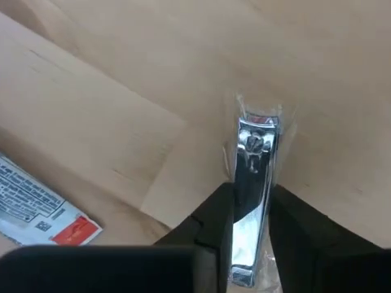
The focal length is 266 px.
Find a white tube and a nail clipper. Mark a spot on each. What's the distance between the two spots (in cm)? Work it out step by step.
White tube: at (21, 195), depth ≈ 10.6 cm
Nail clipper: at (251, 195), depth ≈ 10.2 cm
Difference in the image plane ≈ 9.3 cm
Depth difference = 10.6 - 10.2 = 0.4 cm
Total distance = √(difference in the image plane² + depth difference²) = √(9.3² + 0.4²) = 9.3 cm
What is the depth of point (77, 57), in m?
0.096
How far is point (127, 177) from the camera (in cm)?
11.0
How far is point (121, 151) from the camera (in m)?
0.106
